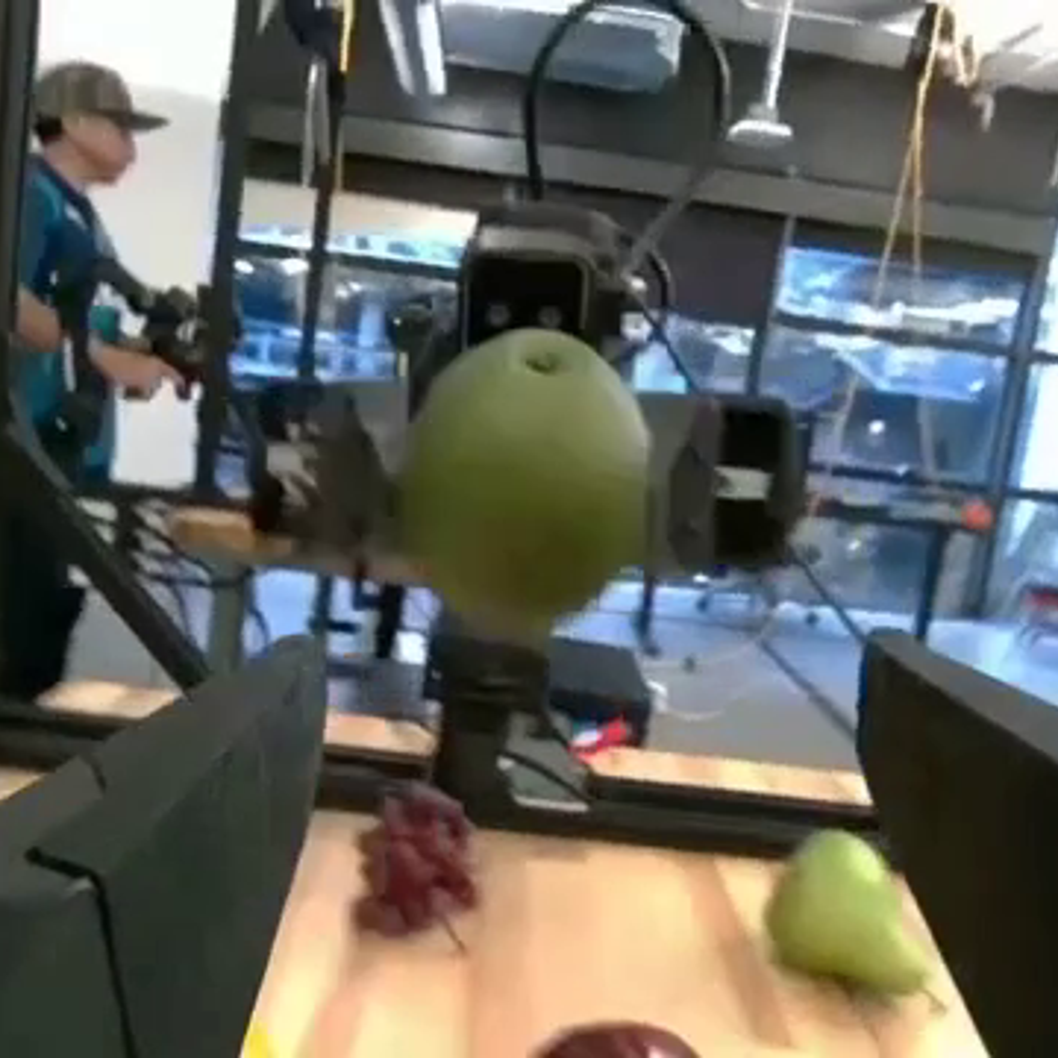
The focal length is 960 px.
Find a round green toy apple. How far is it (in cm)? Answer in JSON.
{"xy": [530, 439], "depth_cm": 22.0}
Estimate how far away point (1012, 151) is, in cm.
425.9
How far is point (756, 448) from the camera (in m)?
0.327
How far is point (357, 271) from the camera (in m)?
3.701
